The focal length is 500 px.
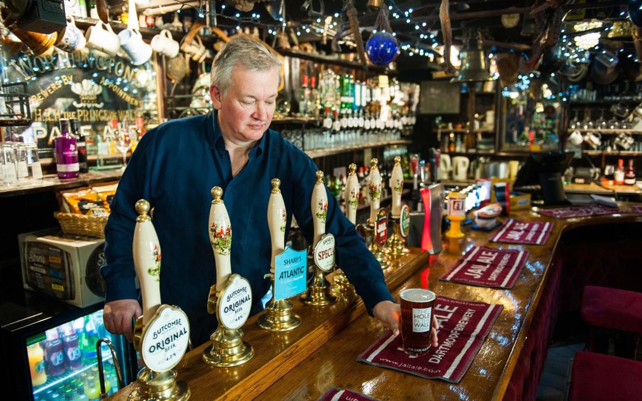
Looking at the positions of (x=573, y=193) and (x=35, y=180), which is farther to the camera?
(x=573, y=193)

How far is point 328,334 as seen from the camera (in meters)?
1.50

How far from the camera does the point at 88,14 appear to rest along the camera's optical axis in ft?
9.68

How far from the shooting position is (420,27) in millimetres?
4020

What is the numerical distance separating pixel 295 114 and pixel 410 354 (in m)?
3.30

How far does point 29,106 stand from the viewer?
2.30m

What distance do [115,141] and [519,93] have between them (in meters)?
5.88

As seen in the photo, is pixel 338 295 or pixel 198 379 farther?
pixel 338 295

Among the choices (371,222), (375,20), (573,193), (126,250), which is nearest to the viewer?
(126,250)

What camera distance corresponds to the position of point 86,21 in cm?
273

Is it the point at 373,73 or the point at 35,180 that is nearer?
the point at 35,180

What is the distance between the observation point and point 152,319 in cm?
101

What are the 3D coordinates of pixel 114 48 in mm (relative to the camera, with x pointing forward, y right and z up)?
(2758, -1150, 847)

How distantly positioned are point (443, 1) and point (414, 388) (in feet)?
6.68

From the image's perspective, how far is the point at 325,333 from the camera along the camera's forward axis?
148 centimetres

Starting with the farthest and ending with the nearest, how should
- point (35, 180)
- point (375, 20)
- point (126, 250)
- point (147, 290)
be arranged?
point (375, 20), point (35, 180), point (126, 250), point (147, 290)

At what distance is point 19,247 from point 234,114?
1626 mm

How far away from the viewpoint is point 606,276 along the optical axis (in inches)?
158

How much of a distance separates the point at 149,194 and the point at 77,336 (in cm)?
130

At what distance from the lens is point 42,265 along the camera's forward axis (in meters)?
2.40

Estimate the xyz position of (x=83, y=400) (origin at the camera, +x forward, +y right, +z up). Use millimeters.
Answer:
(2607, -1247, -1051)

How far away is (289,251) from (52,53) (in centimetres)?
230

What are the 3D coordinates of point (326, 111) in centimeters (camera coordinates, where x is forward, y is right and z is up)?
(503, 6, 90)
